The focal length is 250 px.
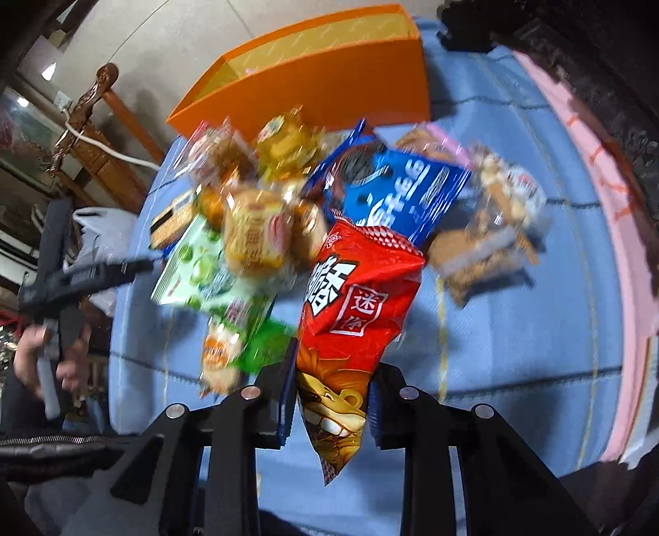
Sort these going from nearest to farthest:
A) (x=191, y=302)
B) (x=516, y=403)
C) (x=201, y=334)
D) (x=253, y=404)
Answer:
(x=253, y=404) → (x=516, y=403) → (x=191, y=302) → (x=201, y=334)

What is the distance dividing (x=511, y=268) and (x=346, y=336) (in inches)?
5.38

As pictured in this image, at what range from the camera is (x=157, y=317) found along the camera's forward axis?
11.16 inches

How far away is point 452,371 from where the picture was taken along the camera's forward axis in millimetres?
165

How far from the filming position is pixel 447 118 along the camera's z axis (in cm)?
23.3

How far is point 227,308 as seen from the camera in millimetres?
201

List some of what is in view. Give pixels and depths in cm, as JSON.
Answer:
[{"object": "red snack bag", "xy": [354, 326], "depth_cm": 8.4}]

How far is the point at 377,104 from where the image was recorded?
0.226 meters

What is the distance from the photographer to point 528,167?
184mm

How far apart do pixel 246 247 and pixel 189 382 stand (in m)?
0.175

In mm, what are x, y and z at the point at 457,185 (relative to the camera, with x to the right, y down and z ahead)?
(84, -64, 145)

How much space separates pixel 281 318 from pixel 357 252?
0.502 feet

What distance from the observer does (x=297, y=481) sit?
0.170 m

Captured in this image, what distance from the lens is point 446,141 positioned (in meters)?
0.197

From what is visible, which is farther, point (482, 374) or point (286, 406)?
point (482, 374)

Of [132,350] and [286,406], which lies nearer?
[286,406]

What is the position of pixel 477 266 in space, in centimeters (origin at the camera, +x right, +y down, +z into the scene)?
(10.2, -1.0, 15.5)
